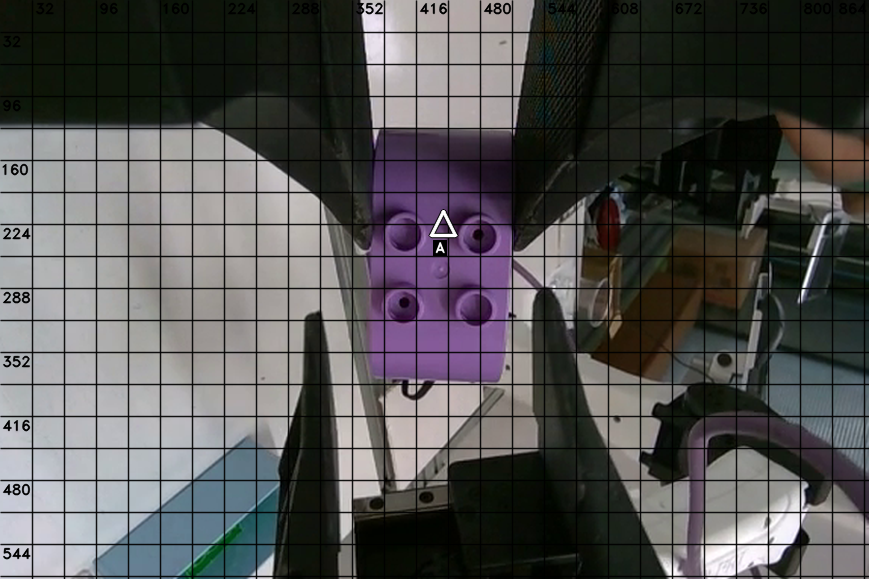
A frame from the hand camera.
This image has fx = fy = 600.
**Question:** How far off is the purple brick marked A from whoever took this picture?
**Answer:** Approximately 13.0 cm.

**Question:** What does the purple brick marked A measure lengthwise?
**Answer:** I make the purple brick marked A about 5.8 cm.

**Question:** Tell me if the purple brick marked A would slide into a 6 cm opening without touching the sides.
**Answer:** Yes.

